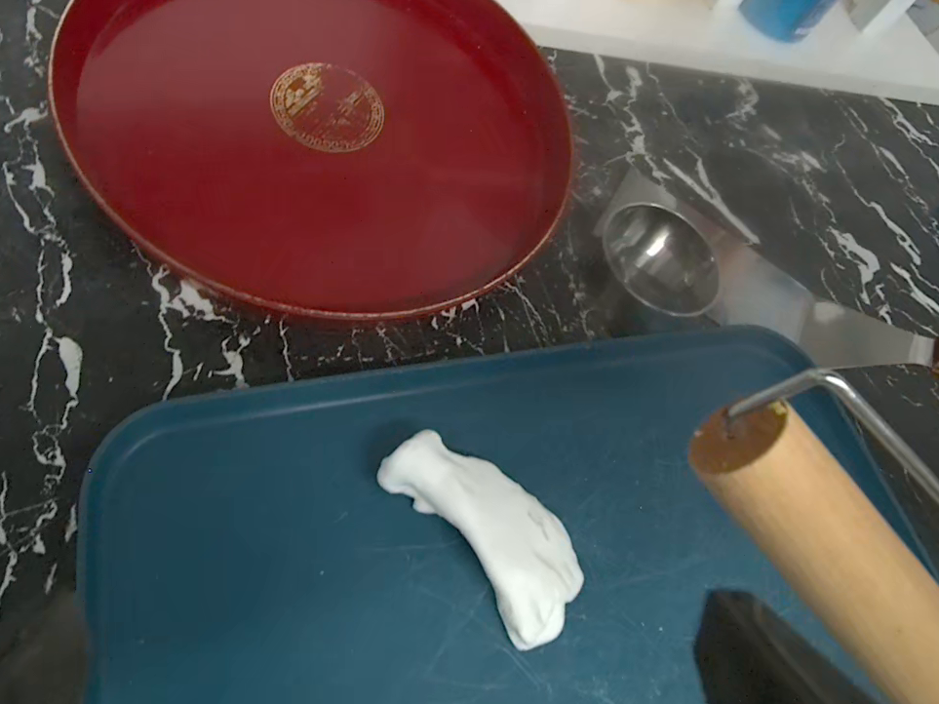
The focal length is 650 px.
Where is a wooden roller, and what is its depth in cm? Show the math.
Pixel: (763, 463)
Endpoints: (824, 623), (910, 551)
Size in the image = sqrt((910 - 824)^2 + (623 - 551)^2) = 112 px
Actual size ≈ 2.4 cm
Depth = focal length * actual size / size in the image = 650 * 2.4 / 112 = 13.9 cm
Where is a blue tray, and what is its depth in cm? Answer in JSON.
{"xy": [315, 699], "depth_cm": 24.0}
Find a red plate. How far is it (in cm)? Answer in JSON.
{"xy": [309, 110], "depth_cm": 39.7}
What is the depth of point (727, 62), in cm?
53.1
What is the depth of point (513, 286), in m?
0.37
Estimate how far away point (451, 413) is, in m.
0.31
